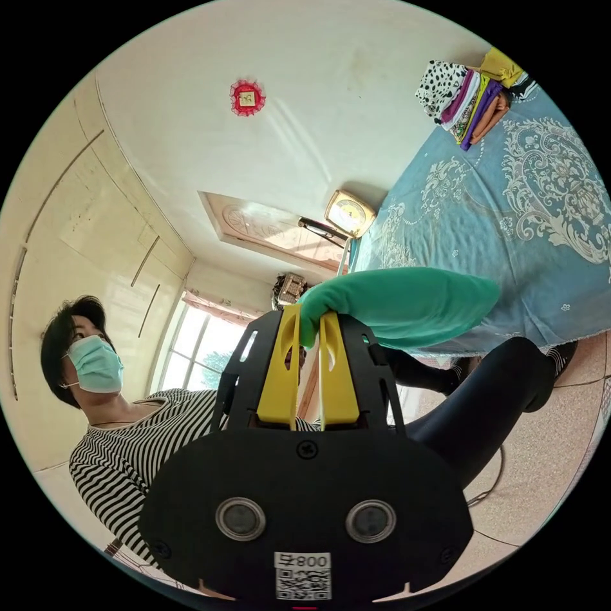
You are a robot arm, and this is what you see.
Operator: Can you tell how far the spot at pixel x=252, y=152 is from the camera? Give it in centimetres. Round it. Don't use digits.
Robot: one hundred four centimetres
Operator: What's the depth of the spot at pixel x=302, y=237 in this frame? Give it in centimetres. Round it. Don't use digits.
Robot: two hundred four centimetres
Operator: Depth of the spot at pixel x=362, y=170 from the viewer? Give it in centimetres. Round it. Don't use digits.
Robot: ninety-eight centimetres
